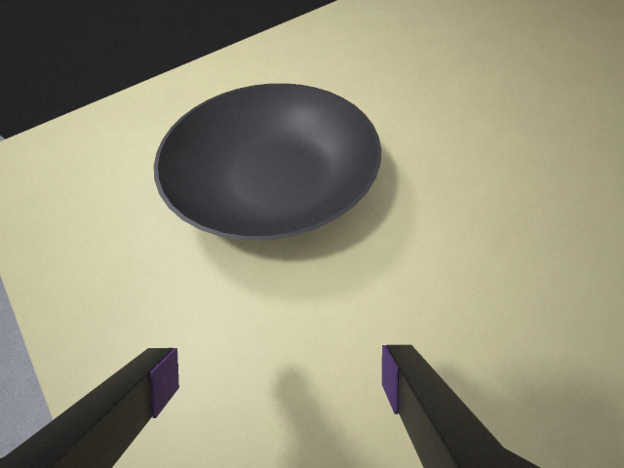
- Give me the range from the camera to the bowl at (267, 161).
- 23.5 cm
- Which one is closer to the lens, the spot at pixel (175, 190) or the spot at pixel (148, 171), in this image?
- the spot at pixel (175, 190)
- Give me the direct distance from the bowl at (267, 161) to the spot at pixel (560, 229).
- 24.1 cm
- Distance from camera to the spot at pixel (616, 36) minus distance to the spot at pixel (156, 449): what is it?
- 22.4 cm
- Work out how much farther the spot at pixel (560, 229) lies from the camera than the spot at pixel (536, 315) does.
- 3.3 cm
